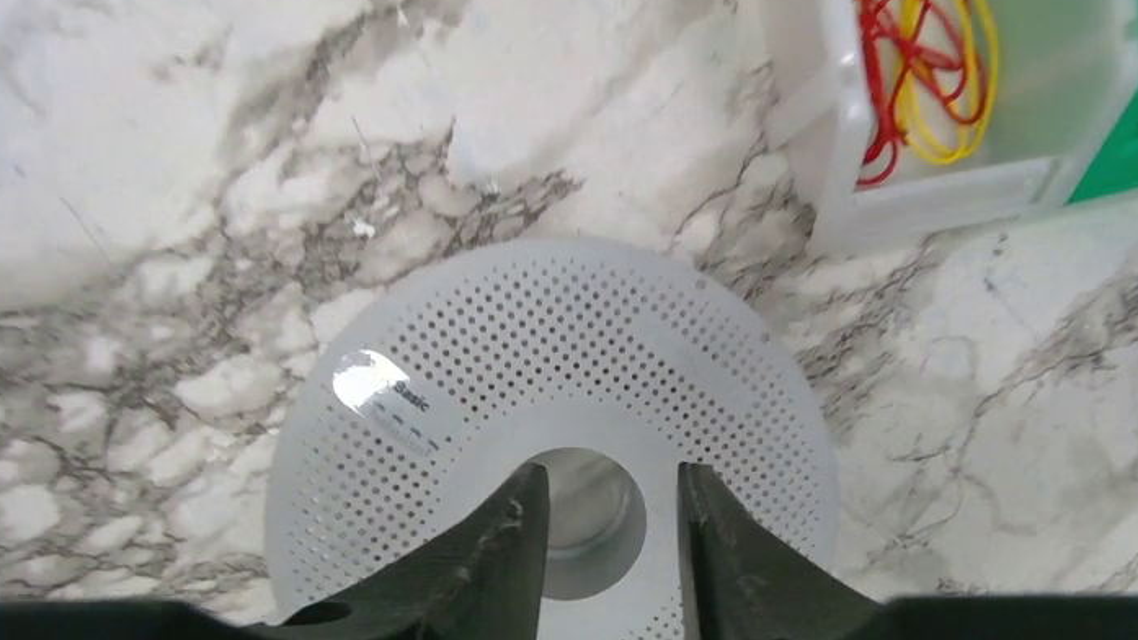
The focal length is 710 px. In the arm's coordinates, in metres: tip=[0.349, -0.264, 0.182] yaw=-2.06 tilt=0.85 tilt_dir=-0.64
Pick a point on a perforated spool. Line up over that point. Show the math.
Perforated spool: at (565, 343)
Going straight down, the gripper lands at: (579, 434)
Offset right in the picture: about -0.004 m
Offset up in the picture: about 0.032 m
Picture right, in the arm's axes = (cos(yaw), sin(yaw)) = (cos(-2.06), sin(-2.06)) = (-0.470, -0.883)
Picture up, in the arm's axes = (-sin(yaw), cos(yaw)) = (0.883, -0.470)
Move = offset right * picture right + offset up * picture up = -0.004 * (-0.470, -0.883) + 0.032 * (0.883, -0.470) = (0.030, -0.012) m
Goal = tip + move = (0.349, -0.264) + (0.030, -0.012) = (0.379, -0.276) m
Length of the move = sqrt(0.030^2 + (-0.012)^2) = 0.032 m
Lined up already (within 0.02 m)? 0.032 >= 0.02, so no
